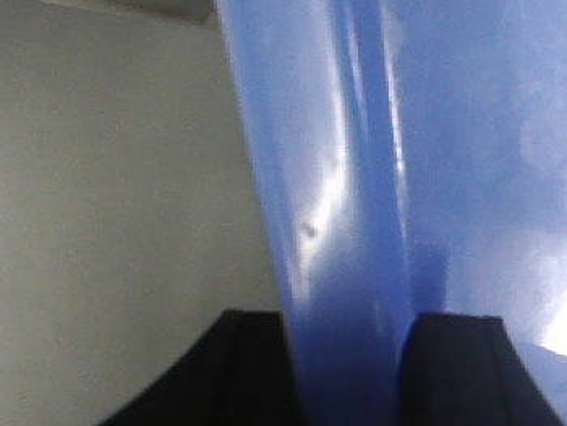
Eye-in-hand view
3D distance between pixel (x=415, y=21) and pixel (x=444, y=344): 55 millimeters
pixel (x=465, y=104) or pixel (x=444, y=344) nearer camera: pixel (x=444, y=344)
camera range to pixel (x=415, y=21): 128 millimeters
estimated depth of pixel (x=391, y=334): 99 millimeters
pixel (x=269, y=115) depth: 92 millimeters
more distant of pixel (x=255, y=54) / pixel (x=564, y=28): pixel (x=564, y=28)
